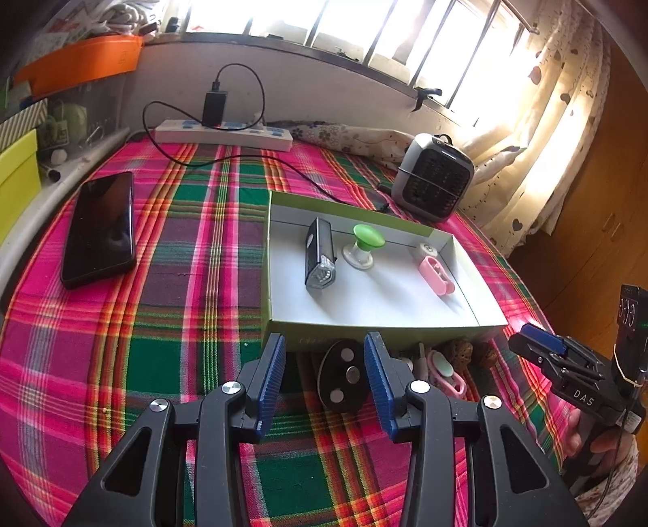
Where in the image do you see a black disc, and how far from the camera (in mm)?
(342, 375), 141 mm

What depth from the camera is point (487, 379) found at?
0.194 m

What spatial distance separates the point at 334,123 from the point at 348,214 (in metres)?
0.367

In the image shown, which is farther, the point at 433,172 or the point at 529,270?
the point at 529,270

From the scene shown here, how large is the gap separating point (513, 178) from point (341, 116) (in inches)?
23.84

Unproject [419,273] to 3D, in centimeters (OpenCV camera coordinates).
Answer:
(10.9, -0.3, 27.1)

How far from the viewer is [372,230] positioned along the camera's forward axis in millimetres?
240

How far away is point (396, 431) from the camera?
0.211ft

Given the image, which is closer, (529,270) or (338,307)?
(338,307)

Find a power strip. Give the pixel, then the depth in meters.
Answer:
[223,134], 0.352 meters

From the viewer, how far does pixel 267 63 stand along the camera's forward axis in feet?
1.212

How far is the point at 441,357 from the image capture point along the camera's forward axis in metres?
0.169

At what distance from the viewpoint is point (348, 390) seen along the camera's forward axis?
0.455 ft

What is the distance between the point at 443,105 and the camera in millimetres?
525

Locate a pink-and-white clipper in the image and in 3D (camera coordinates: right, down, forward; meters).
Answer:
(446, 373), at (0.091, 0.073, 0.160)

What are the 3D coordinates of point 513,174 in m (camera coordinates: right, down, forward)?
(0.634, -0.337, 0.608)

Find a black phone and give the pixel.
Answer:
(101, 231)

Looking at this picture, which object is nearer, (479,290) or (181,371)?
(181,371)

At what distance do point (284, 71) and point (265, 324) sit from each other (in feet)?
1.724

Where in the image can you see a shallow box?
(365, 324)

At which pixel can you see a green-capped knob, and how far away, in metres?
[365,243], 0.221 metres

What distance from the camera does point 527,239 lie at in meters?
0.816

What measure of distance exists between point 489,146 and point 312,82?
1.602ft
